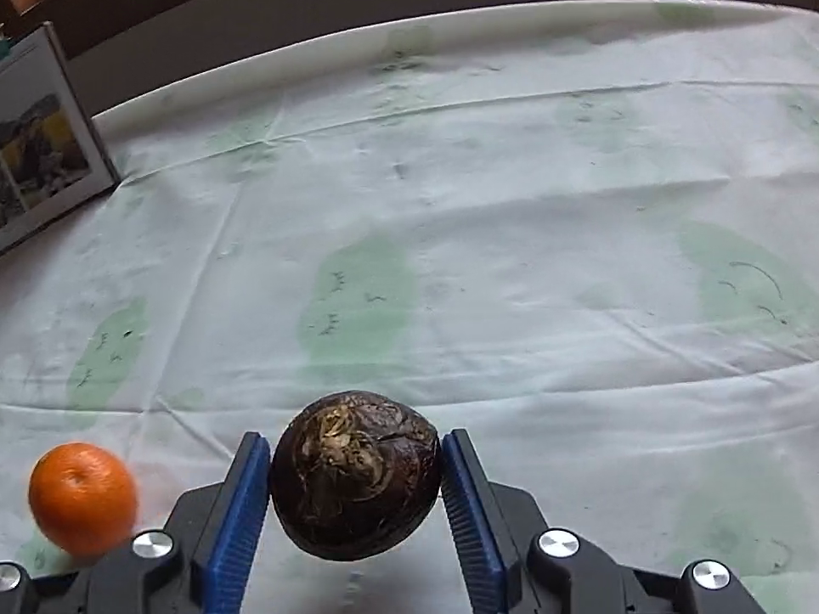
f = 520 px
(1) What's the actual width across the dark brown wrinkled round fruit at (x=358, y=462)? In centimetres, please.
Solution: 3.8cm, roughly.
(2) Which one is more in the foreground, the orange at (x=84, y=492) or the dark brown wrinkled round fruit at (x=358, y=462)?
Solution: Pretty sure it's the dark brown wrinkled round fruit.
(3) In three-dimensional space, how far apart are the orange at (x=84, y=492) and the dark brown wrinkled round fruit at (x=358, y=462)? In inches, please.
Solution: Around 3.7in, point to point.
